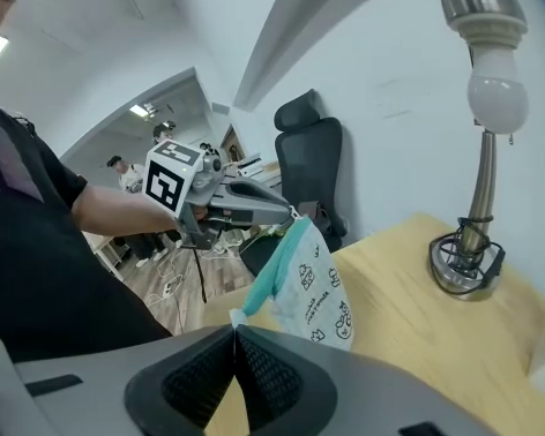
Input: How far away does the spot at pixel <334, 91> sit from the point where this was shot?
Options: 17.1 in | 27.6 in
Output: 27.6 in
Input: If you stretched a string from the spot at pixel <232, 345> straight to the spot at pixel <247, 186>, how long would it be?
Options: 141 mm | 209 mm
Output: 209 mm
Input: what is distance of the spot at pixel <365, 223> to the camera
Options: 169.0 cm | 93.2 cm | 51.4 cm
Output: 93.2 cm
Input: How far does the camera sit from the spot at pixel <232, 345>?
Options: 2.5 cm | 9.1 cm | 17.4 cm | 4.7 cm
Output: 9.1 cm
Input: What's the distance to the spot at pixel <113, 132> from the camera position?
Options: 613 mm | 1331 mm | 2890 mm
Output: 2890 mm
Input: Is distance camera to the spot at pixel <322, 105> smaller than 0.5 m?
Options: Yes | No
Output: No
